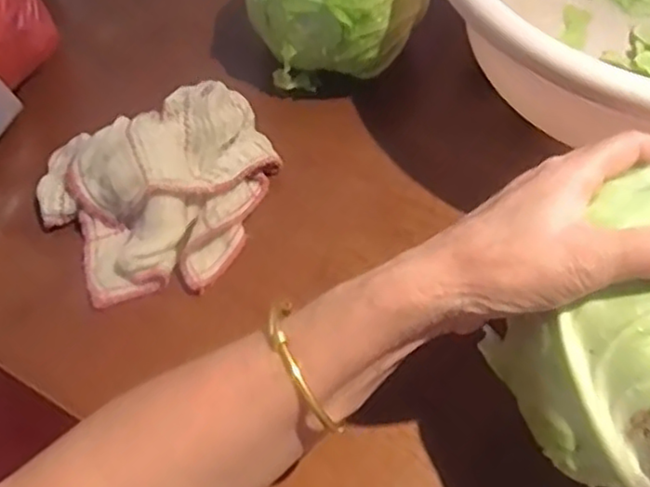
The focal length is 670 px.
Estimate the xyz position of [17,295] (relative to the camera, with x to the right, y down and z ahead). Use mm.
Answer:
(-194, 30, 437)

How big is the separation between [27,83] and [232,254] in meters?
0.234

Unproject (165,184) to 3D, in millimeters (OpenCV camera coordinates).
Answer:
(-99, -38, 419)

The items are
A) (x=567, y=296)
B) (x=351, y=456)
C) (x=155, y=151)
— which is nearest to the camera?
(x=567, y=296)

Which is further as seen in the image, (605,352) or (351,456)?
(351,456)

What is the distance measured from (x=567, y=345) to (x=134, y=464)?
190 millimetres

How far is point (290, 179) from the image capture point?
0.465m

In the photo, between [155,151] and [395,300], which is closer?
[395,300]

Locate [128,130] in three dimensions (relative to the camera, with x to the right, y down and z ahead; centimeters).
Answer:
(-12.6, -7.4, 43.0)

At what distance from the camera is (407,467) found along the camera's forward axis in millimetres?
373

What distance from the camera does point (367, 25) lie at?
0.438m

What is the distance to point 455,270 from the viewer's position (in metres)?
0.276

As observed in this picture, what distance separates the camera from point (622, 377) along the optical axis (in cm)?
27.0

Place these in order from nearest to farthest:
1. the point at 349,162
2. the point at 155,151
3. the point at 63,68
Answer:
1. the point at 155,151
2. the point at 349,162
3. the point at 63,68

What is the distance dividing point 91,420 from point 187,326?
10.1cm

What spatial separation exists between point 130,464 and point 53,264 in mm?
182

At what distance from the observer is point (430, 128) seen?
55.8cm

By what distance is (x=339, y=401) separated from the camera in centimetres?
31.2

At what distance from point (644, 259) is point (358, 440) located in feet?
0.615

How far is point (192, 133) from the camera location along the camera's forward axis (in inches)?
17.52

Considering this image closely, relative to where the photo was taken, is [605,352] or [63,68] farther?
[63,68]

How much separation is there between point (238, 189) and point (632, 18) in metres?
0.347

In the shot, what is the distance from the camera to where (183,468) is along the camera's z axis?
0.305 m
